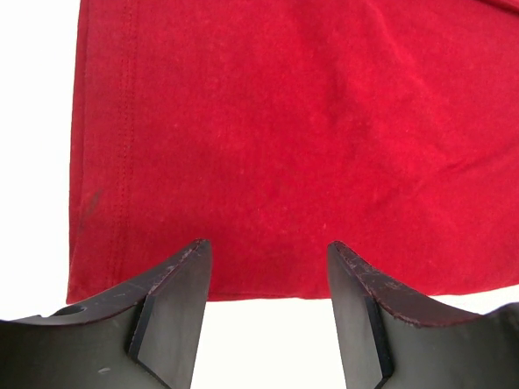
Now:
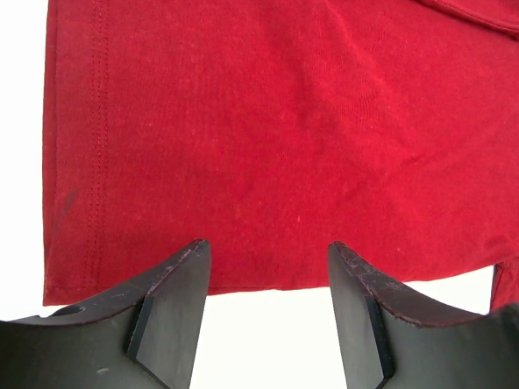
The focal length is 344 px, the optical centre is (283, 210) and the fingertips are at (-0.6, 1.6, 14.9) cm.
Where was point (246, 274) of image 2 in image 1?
[267, 281]
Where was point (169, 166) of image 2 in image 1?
[194, 167]
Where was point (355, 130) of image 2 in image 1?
[389, 135]
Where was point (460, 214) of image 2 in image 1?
[501, 224]
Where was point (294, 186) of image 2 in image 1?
[321, 191]
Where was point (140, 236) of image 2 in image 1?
[162, 238]
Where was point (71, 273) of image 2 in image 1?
[94, 273]
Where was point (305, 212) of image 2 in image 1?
[332, 219]
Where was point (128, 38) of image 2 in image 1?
[157, 36]
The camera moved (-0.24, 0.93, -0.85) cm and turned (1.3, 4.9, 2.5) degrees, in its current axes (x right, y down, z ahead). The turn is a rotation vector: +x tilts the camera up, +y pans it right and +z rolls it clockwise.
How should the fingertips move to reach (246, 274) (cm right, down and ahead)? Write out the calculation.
Match in image 1: (267, 281)
Lens distortion: small
Without the rotation = (267, 281) rotated by (-1.3, -4.9, -2.5) degrees = (241, 291)
Parallax in y = 291 - 274 = 17 px
Pixels from centre = 291 - 210 = 81 px
Depth = (focal length * move down - pixels from centre * move ahead) / parallax = (344 * 0.93 - 81 * (-0.85)) / 17 = (319.92 - (-68.85)) / 17 = 388.77 / 17 = 22.9 cm
Right of the camera = (x - centre x) * depth / focal length = (246 - 283) * 22.9 / 344 = -2.5 cm
Down from the camera = (y - centre y) * depth / focal length = (274 - 210) * 22.9 / 344 = 4.3 cm
From the fingertips = (right, down, depth) - fingertips = (-2.5, 4.3, 22.9) - (-0.6, 1.6, 14.9) = (-1.9, 2.7, 8.0) cm
Would the fingertips close on that exact spot? no
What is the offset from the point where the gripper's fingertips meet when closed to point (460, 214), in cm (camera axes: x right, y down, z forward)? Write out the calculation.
Match in image 1: (501, 224)
Lens distortion: small
Without the rotation = (501, 224) rotated by (-1.3, -4.9, -2.5) degrees = (463, 223)
Parallax in y = 223 - 214 = 9 px, too small to triangulate
Depth by eye: about 30.8 cm
Right of the camera: about 16.0 cm
Down from the camera: about 0.3 cm
From the fingertips = (right, down, depth) - fingertips = (16.0, 0.3, 30.8) - (-0.6, 1.6, 14.9) = (16.6, -1.3, 15.9) cm
Would the fingertips close on that exact spot? no
